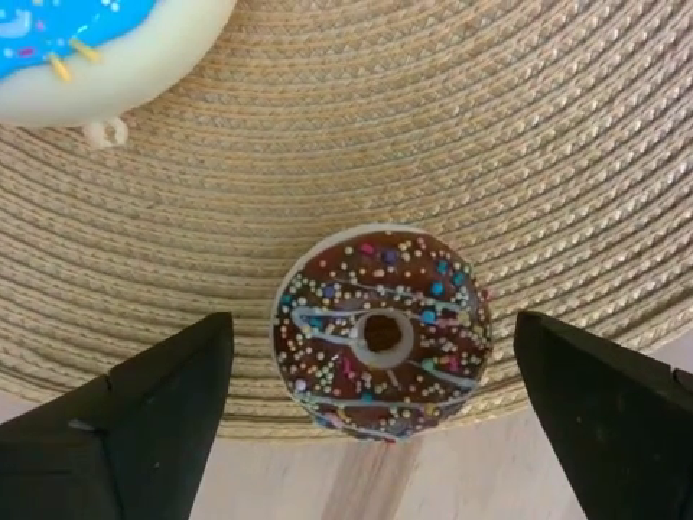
How far away does the surface at 380,139 sit from the point where this was shot?
(A) 6.2 centimeters (B) 10.8 centimeters (C) 18.9 centimeters
B

How far back from the lens is the surface at 585,458?
(A) 14.5 centimeters (B) 8.9 centimeters
B

How far is the surface at 59,312 from me, looking through this camera?
(A) 3.6 centimeters (B) 11.1 centimeters (C) 6.3 centimeters
B

